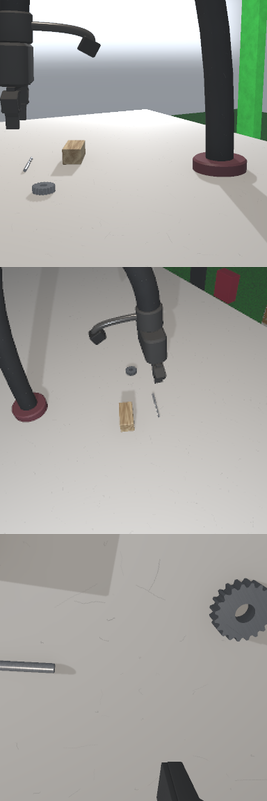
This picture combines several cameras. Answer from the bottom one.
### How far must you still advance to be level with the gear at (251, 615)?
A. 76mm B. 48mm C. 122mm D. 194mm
A

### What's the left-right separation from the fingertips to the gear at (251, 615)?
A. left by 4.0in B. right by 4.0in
B

